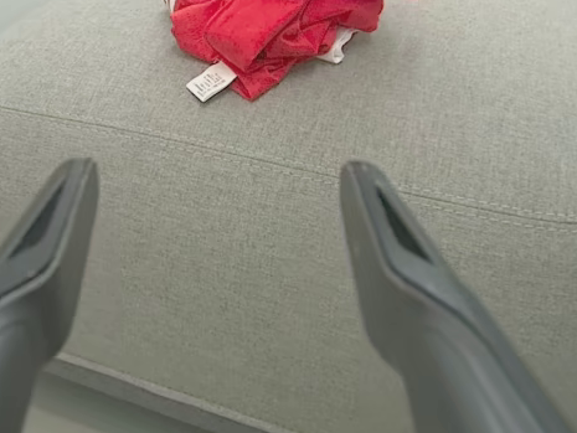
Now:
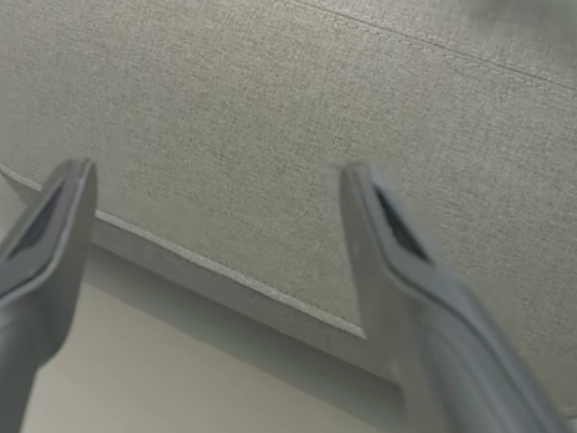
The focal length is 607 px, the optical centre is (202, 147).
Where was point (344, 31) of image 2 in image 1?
[259, 175]
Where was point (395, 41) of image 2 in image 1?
[307, 180]
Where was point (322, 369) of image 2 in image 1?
out of view
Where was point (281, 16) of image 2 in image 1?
[200, 167]
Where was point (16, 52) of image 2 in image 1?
out of view
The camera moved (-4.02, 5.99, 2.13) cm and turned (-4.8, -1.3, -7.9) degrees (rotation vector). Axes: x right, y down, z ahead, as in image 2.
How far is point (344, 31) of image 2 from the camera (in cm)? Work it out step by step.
Same point in image 1: (259, 175)
Lens distortion: small
Without the rotation = (259, 175) rotated by (4.8, 1.3, 7.9) degrees = (272, 133)
Disparity in y = 133 - 31 = 102 px
Pixels from centre = 133 - 147 = -14 px
Depth = (focal length * move down - pixels from centre * move ahead) / disparity = (607 * 5.99 - (-14) * 2.13) / 102 = (3635.93 - (-29.82)) / 102 = 3665.75 / 102 = 35.9 cm
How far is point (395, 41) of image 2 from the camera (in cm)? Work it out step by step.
Same point in image 1: (307, 180)
Lens distortion: small
Without the rotation = (307, 180) rotated by (4.8, 1.3, 7.9) degrees = (319, 144)
Disparity in y = 144 - 41 = 103 px
Pixels from centre = 144 - 147 = -3 px
Depth = (focal length * move down - pixels from centre * move ahead) / disparity = (607 * 5.99 - (-3) * 2.13) / 103 = (3635.93 - (-6.39)) / 103 = 3642.32 / 103 = 35.4 cm
